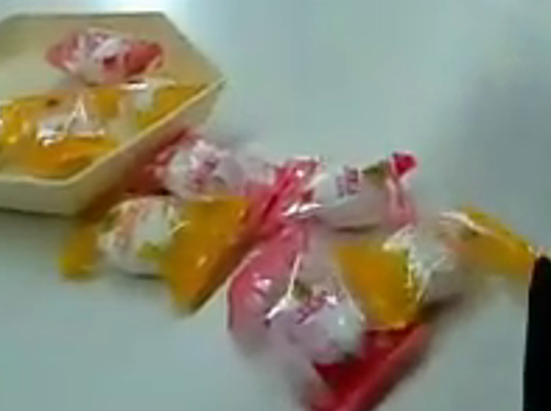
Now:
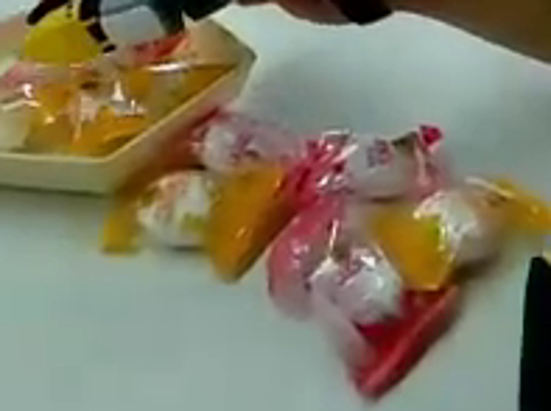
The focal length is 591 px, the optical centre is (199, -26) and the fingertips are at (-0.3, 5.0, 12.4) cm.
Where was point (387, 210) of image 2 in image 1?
[355, 242]
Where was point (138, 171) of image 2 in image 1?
[101, 194]
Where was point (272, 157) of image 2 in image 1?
[238, 184]
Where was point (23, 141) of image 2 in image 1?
out of view
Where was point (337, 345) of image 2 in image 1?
[294, 385]
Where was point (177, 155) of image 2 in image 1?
[141, 178]
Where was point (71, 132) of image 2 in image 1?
[33, 151]
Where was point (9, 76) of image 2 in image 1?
out of view
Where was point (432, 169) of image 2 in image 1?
[403, 199]
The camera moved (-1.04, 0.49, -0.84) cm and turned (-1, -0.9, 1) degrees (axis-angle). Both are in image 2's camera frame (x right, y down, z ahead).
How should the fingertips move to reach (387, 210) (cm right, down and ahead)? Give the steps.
Same point in image 1: (355, 242)
Lens distortion: too large to triangulate
Estimated depth ~ 22.2 cm
Right of the camera ~ 7.8 cm
Down from the camera ~ 9.8 cm
Offset = (right, down, depth) - fingertips = (7.8, 9.8, 22.2) - (-0.3, 5.0, 12.4) = (8.1, 4.8, 9.8) cm
If I closed now, would that point be between the fingertips? no
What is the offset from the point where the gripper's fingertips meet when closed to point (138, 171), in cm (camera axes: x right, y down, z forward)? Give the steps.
Same point in image 1: (101, 194)
Lens distortion: too large to triangulate
Estimated depth ~ 26.2 cm
Right of the camera ~ -2.8 cm
Down from the camera ~ 9.1 cm
Offset = (right, down, depth) - fingertips = (-2.8, 9.1, 26.2) - (-0.3, 5.0, 12.4) = (-2.5, 4.1, 13.8) cm
If I closed now, would that point be between the fingertips? no
